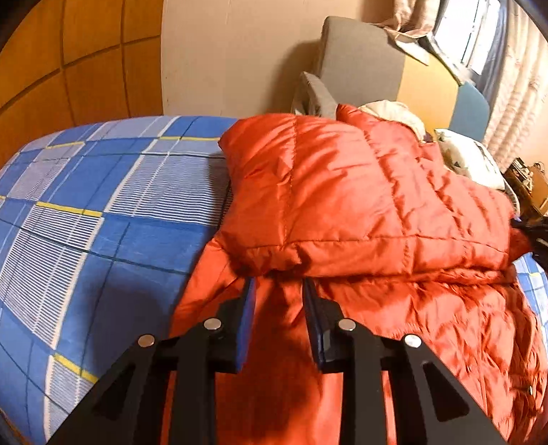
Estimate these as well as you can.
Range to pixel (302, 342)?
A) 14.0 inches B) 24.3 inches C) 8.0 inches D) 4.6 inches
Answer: D
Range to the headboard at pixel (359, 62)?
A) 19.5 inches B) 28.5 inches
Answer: B
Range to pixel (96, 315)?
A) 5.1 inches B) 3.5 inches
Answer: A
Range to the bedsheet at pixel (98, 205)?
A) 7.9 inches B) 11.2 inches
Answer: A
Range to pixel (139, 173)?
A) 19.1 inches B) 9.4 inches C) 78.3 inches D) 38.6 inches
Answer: B
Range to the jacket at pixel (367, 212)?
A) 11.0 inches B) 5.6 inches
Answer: B
